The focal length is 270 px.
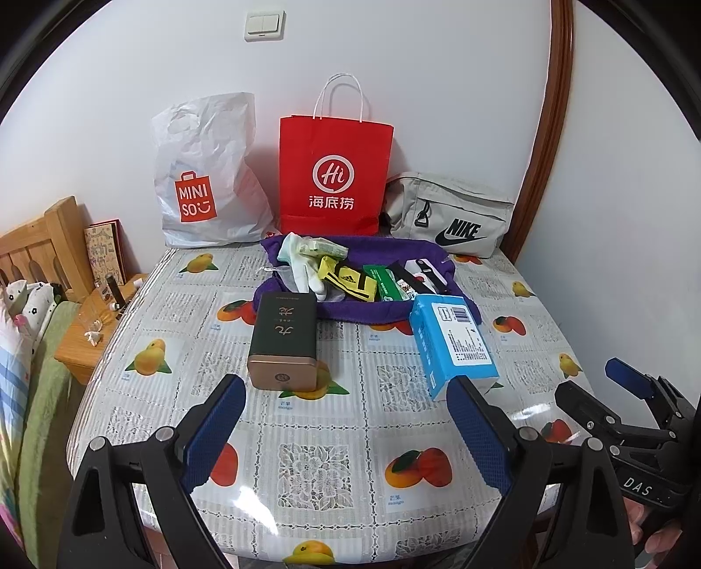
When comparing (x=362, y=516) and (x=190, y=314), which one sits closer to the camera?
(x=362, y=516)

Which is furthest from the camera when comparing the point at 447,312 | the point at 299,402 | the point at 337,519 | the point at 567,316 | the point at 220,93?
the point at 567,316

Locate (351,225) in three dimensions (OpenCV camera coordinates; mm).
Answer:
(12, -178, 591)

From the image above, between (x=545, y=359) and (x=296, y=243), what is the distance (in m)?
0.520

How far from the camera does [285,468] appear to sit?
0.247 meters

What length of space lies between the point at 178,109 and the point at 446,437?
0.668m

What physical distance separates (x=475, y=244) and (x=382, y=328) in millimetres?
382

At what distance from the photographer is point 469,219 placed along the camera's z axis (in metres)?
0.576

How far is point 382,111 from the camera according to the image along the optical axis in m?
0.522

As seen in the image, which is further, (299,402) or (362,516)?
(299,402)

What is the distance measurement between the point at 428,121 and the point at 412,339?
21.38 inches

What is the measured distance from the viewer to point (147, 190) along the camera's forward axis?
1.816 ft

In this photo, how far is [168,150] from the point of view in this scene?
1.182 ft

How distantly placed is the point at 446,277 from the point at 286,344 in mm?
341

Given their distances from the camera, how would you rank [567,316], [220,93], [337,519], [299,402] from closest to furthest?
[337,519] → [299,402] → [220,93] → [567,316]

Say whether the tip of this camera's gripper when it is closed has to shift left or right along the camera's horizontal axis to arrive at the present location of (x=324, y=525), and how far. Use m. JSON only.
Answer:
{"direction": "left", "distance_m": 0.022}

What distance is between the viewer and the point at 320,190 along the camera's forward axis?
531 millimetres

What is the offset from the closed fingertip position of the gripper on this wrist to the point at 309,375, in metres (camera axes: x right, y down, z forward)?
(-0.042, 0.048, 0.171)

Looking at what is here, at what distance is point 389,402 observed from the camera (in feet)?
1.070

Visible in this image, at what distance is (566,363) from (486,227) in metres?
0.376

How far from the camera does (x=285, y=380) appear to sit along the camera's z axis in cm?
30.5

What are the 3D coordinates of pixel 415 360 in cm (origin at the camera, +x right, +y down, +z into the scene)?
(10.3, 8.4, 38.6)

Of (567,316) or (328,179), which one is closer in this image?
(328,179)

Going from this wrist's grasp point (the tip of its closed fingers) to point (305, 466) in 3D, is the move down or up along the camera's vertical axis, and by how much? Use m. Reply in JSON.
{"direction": "down", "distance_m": 0.142}

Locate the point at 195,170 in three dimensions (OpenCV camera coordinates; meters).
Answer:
(-0.275, -0.243, 0.392)

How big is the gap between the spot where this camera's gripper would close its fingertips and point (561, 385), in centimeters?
13.7

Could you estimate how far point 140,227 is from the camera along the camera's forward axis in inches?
24.46
